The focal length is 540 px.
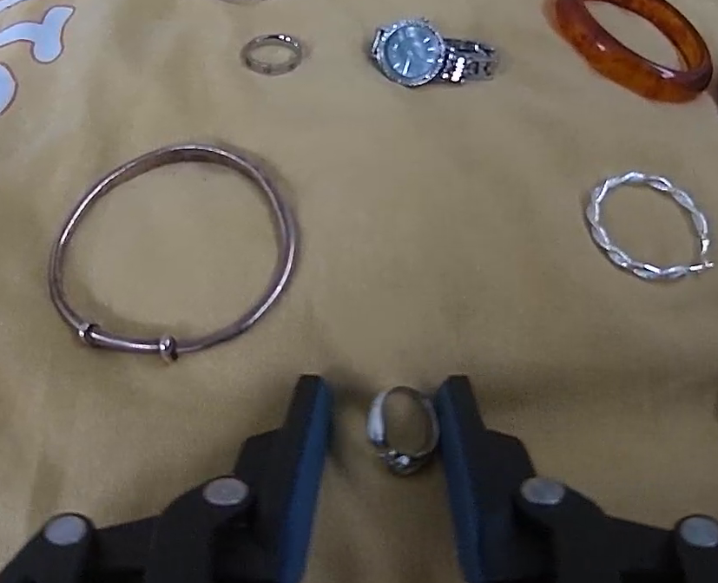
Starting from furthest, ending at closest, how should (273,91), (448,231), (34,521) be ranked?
(273,91)
(448,231)
(34,521)

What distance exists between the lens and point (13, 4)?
0.613ft

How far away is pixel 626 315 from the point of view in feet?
0.41

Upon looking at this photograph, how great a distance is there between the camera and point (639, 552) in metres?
0.07

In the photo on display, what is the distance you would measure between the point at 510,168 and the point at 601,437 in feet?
0.26

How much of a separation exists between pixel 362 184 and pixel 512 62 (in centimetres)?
7.9

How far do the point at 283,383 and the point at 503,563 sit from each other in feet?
0.21

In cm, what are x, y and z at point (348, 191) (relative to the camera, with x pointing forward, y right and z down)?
(14.3, -0.3, -2.7)

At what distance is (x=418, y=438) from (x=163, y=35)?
167 millimetres

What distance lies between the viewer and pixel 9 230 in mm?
132

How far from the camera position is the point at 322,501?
104 millimetres

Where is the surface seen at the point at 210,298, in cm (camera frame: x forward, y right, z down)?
(12.6, -3.6, 0.2)

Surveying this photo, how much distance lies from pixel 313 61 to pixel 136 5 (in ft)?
0.29

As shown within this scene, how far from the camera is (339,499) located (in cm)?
10.4

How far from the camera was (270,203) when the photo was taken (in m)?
0.14

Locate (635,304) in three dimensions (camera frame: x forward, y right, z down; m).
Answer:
(0.127, 0.073, 0.004)

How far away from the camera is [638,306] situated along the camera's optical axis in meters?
0.13

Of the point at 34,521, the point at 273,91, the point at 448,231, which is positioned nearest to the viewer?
the point at 34,521

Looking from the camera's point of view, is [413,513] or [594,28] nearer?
[413,513]

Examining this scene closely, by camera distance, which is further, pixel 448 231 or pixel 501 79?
pixel 501 79

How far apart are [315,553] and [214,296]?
64mm

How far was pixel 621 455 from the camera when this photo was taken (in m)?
0.11
